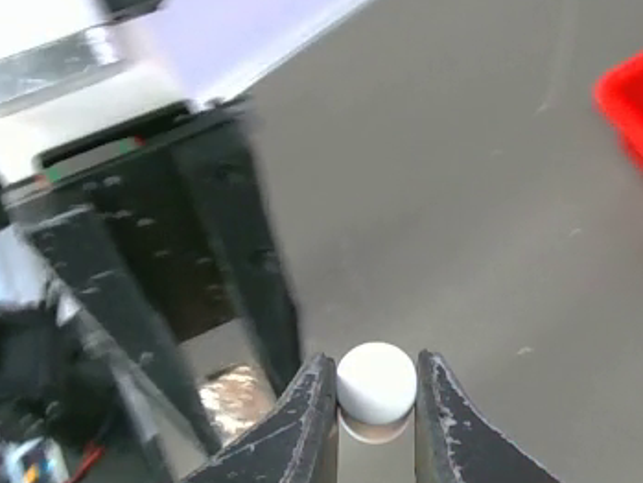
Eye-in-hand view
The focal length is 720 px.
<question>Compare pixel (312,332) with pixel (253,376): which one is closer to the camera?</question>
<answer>pixel (253,376)</answer>
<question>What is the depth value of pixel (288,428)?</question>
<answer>0.101 m</answer>
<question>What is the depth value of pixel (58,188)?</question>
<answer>0.221 m</answer>
